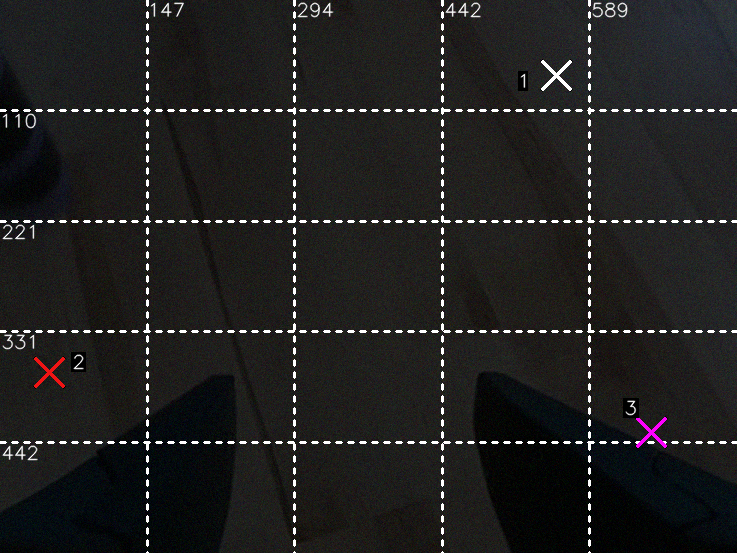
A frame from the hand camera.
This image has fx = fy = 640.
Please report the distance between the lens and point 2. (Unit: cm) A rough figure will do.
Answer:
Approx. 20 centimetres.
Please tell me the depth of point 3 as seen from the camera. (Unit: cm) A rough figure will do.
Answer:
Approx. 21 centimetres.
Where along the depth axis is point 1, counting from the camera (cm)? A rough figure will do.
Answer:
Approx. 27 centimetres.
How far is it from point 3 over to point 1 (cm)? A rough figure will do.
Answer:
Approx. 14 centimetres.
